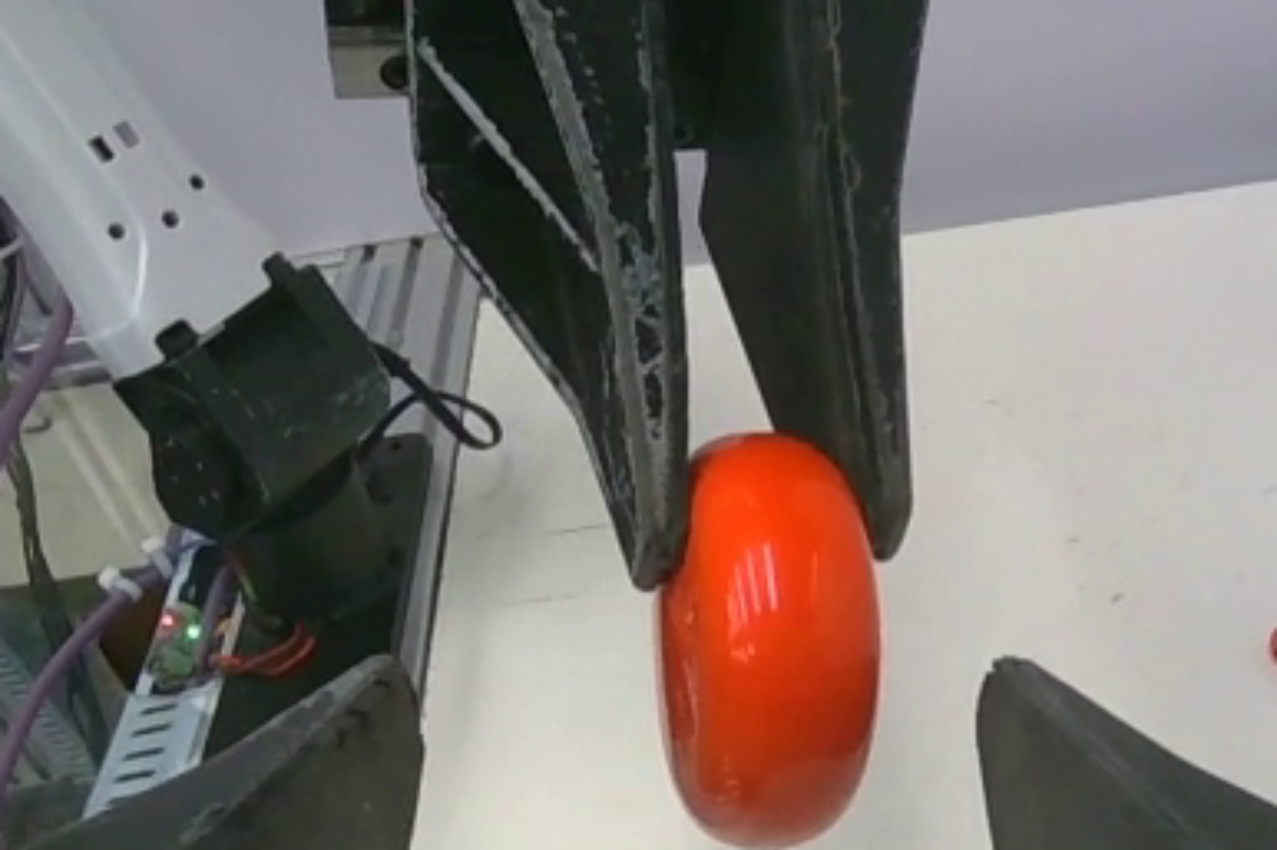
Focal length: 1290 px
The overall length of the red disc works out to 0.046 metres.
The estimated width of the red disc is 0.024 metres.
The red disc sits 0.133 metres from the camera.
